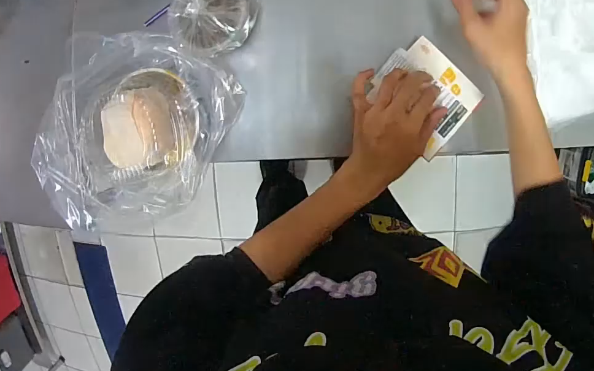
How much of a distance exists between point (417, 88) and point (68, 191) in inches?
15.08

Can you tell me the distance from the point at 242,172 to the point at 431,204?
690 millimetres

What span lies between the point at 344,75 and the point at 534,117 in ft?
0.808

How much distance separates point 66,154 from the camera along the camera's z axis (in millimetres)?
355

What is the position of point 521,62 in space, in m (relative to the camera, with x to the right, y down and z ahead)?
(0.205, -0.112, 0.291)

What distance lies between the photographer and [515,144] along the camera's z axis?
320 mm

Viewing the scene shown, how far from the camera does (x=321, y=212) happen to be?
38.4 centimetres

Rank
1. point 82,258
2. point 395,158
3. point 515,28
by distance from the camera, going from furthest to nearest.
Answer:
1. point 82,258
2. point 395,158
3. point 515,28

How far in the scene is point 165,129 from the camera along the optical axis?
389mm

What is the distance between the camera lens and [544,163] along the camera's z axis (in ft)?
1.011

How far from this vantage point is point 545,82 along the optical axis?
413mm

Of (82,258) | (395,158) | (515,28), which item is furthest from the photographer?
(82,258)

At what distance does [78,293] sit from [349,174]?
178.8cm

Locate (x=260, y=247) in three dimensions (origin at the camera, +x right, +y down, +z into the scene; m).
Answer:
(-0.038, 0.062, 0.377)

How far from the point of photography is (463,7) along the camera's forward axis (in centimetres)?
30.2

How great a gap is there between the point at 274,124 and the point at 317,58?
0.100 meters

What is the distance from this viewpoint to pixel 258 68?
47.2 centimetres

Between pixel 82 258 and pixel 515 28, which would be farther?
pixel 82 258

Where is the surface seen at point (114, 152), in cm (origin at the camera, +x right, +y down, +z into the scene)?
(-20.1, -3.1, 37.9)

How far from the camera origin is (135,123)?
0.369 m

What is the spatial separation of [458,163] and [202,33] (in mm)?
1164

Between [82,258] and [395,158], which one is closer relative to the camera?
[395,158]
